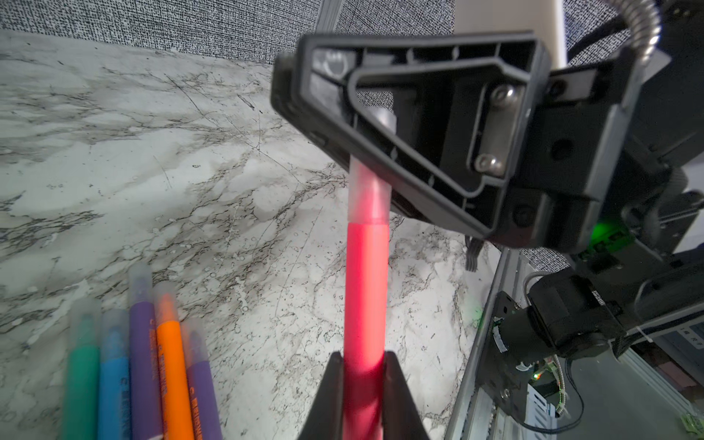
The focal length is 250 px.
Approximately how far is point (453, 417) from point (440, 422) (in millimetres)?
20

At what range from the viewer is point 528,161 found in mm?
91

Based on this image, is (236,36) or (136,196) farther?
(236,36)

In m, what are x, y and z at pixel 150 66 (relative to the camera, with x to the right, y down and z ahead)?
(-0.342, -0.241, 0.401)

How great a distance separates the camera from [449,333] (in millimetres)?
346

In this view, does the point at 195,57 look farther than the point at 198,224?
Yes

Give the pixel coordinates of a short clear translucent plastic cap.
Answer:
(368, 198)

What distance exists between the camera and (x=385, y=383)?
0.251 ft

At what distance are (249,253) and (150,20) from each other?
0.475 m

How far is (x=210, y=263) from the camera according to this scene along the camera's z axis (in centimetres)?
25.4

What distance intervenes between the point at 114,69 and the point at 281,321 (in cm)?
42.8

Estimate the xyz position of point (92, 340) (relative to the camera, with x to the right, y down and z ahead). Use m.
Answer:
(-0.192, 0.078, 0.176)

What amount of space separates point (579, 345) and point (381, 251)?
1.107ft

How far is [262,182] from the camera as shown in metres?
0.358

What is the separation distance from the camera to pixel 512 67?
0.078m

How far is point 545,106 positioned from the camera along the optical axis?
0.090m

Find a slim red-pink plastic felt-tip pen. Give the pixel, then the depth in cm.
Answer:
(365, 285), 8.4 cm

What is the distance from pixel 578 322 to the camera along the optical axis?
0.278 m
